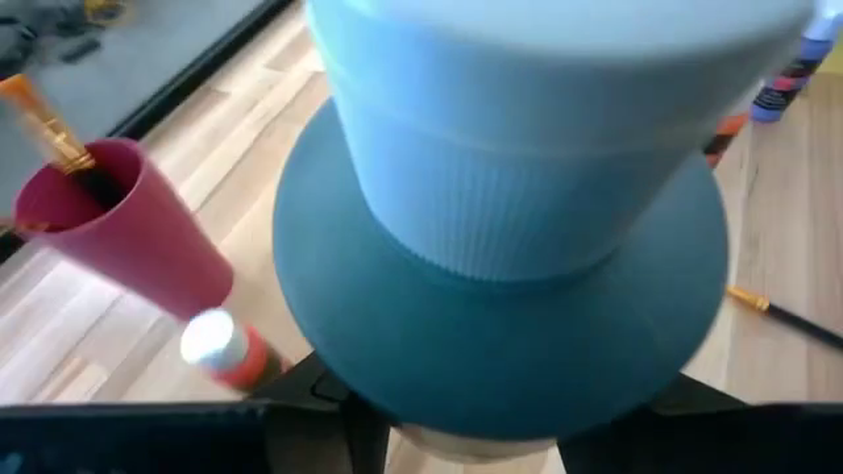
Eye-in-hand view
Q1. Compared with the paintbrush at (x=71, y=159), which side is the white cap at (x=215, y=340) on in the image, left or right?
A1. Right.

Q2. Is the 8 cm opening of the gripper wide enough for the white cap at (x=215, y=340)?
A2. Yes.

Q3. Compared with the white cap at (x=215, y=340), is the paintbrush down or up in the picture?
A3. Up.

